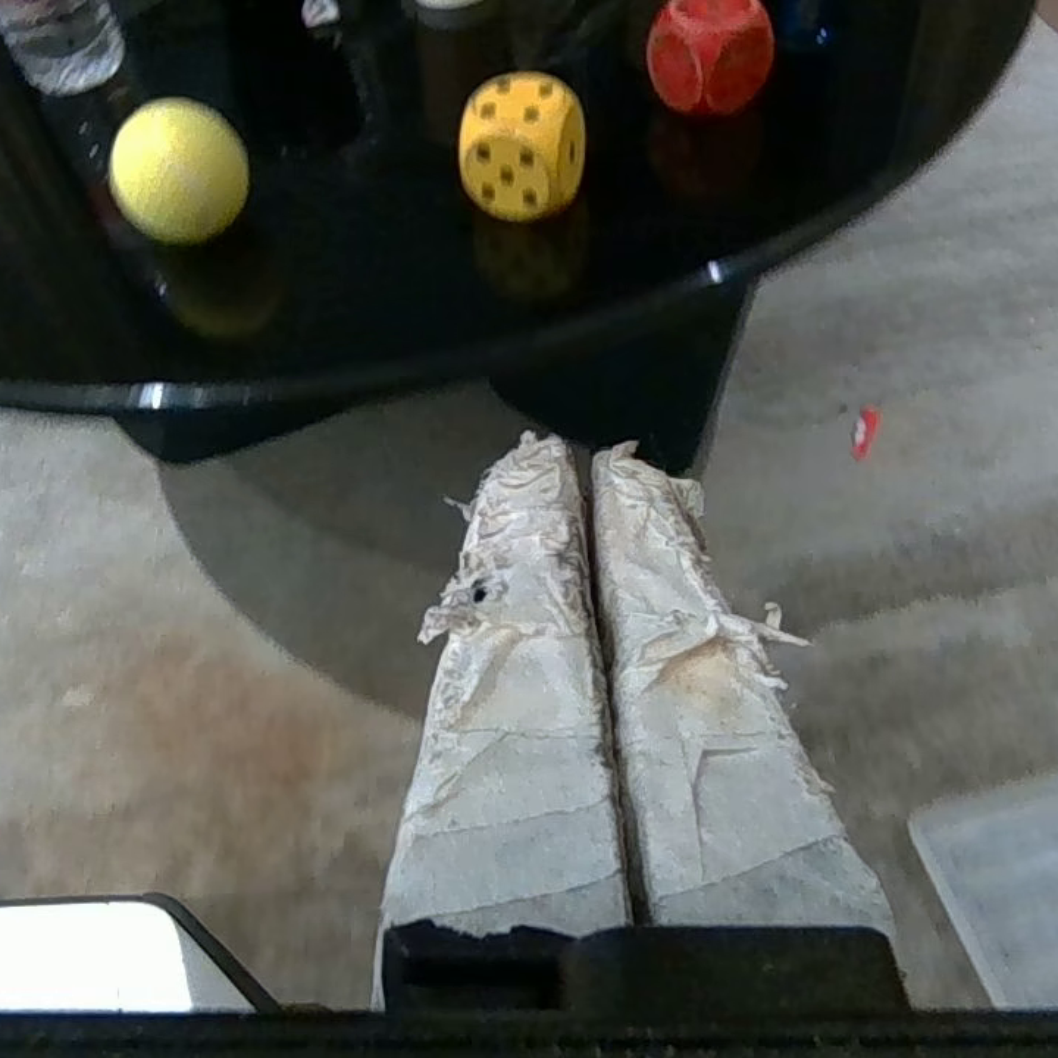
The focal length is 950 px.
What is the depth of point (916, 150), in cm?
46.4
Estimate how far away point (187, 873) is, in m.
0.752
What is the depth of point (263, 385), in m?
0.416
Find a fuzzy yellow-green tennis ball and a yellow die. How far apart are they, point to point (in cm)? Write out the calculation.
Fuzzy yellow-green tennis ball: pixel (178, 156), depth ≈ 44.0 cm
Yellow die: pixel (525, 122), depth ≈ 43.0 cm
Offset across the image ≈ 16.3 cm
Depth offset = 44.0 - 43.0 = 1.0 cm
Total distance = √(offset across the image² + depth offset²) = √(16.3² + 1.0²) = 16.3 cm
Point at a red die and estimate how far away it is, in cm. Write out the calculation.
Location: (707, 85)
Edge pixels: (647, 57), (773, 57)
Apparent span = 773 - 647 = 126 px
Physical span ≈ 6.5 cm
Distance from the camera = focal length · physical span / apparent span = 950 · 6.5 / 126 = 49.0 cm
